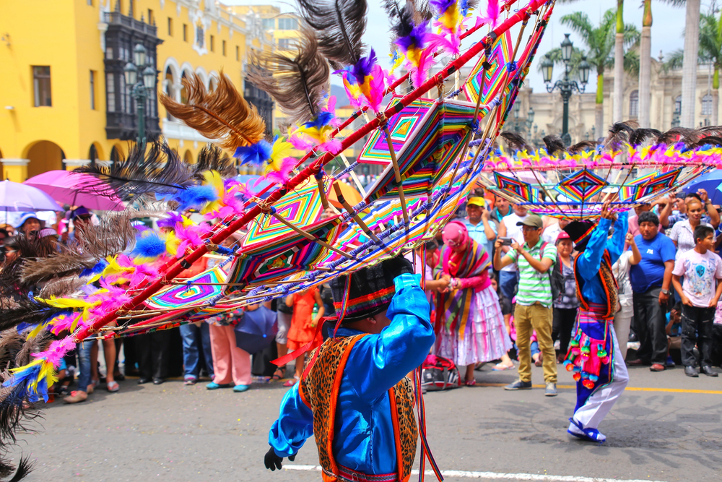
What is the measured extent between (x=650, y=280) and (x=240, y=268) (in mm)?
7009

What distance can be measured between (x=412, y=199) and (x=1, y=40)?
32098 millimetres

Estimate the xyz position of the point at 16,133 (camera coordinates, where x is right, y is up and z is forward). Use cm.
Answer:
(-1615, 505, 2858)

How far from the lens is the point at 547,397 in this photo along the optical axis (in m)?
6.46

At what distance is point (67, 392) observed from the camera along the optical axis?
6977mm

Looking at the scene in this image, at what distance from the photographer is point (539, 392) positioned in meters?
6.66

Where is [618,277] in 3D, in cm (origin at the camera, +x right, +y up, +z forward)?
(305, -43, 721)

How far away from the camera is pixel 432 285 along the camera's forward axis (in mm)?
6605

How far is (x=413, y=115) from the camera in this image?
204cm

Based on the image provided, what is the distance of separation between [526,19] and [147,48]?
35137 mm

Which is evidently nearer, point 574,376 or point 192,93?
point 192,93

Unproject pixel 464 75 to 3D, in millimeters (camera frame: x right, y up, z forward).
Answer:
(435, 694, 2557)

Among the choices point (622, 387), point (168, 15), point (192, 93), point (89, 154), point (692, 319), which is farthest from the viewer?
point (168, 15)

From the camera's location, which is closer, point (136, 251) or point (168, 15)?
point (136, 251)

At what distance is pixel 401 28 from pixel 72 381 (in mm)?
6891

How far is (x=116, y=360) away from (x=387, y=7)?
6.58 meters

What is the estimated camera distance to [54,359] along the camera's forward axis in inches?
83.6

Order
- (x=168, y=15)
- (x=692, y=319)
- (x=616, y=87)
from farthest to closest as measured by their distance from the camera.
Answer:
1. (x=168, y=15)
2. (x=616, y=87)
3. (x=692, y=319)

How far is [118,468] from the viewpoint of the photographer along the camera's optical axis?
191 inches

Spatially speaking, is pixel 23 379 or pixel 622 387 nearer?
pixel 23 379

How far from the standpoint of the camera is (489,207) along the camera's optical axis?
13250mm

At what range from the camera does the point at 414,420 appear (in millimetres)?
2750

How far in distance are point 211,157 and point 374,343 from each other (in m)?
1.03
